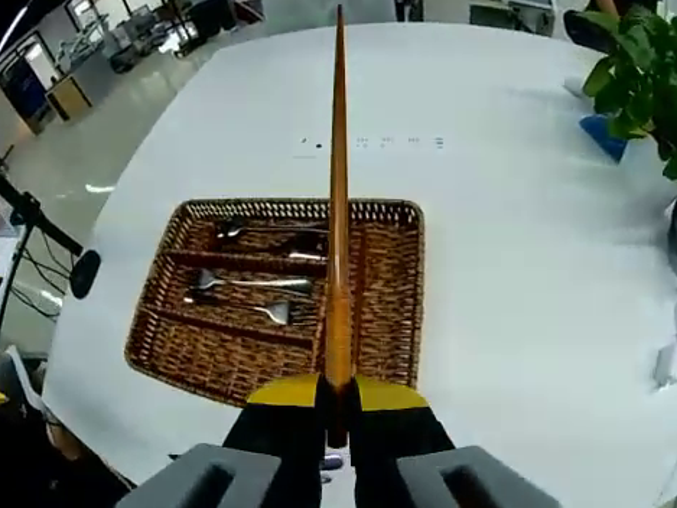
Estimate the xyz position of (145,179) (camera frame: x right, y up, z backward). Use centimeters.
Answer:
(-42.1, 15.9, -55.4)

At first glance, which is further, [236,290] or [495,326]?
[236,290]

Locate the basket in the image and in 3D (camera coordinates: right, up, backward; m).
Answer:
(273,299), at (-0.079, -0.056, -0.365)

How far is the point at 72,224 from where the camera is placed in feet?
6.237

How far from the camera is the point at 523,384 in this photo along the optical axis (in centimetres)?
27.0

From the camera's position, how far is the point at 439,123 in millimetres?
473

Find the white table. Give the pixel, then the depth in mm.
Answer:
[533,285], 319 mm

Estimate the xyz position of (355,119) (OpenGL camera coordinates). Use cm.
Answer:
(3.2, 24.2, -51.0)

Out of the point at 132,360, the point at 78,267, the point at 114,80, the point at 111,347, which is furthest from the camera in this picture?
the point at 114,80

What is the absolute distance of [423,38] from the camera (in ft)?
2.145

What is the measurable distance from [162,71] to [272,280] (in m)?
4.240

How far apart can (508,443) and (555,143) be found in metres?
0.476

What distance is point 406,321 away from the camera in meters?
0.328

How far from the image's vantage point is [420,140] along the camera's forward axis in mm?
458

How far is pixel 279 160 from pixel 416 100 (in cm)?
28.4

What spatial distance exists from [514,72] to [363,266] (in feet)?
1.967

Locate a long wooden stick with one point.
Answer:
(338, 212)

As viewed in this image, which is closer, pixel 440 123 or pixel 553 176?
pixel 553 176

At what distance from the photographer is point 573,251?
12.77 inches

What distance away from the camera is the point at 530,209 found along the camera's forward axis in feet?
1.201
